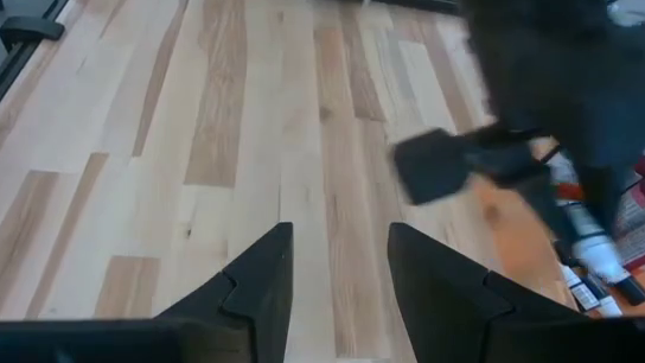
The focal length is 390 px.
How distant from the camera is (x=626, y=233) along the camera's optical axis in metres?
0.40

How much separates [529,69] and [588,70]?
2.8 centimetres

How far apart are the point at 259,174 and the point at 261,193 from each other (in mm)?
23

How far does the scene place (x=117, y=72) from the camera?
0.41 m

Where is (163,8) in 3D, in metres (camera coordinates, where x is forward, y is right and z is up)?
(0.501, -0.214, 0.232)

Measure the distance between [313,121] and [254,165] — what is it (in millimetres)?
96

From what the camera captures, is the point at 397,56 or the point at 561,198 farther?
the point at 397,56

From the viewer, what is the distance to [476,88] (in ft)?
1.81

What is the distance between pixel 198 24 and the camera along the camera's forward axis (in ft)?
1.63

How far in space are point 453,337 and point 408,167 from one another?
6.07 inches

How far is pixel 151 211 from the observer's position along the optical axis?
0.33 metres

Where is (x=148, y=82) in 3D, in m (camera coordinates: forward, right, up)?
(0.415, -0.192, 0.109)

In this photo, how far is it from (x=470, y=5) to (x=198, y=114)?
0.954 ft

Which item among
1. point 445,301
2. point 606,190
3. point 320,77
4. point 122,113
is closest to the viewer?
point 445,301

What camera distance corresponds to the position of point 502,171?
219 mm

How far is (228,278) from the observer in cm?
7.2

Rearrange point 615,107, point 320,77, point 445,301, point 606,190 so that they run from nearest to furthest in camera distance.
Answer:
1. point 445,301
2. point 615,107
3. point 606,190
4. point 320,77

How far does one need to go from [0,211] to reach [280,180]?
0.23 meters

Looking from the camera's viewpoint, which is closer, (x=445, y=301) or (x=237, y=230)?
(x=445, y=301)

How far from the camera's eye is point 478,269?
77 millimetres

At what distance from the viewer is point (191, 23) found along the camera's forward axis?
1.625 ft

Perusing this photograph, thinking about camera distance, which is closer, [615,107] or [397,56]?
[615,107]

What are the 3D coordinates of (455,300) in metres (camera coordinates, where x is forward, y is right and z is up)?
(0.070, 0.023, -0.021)
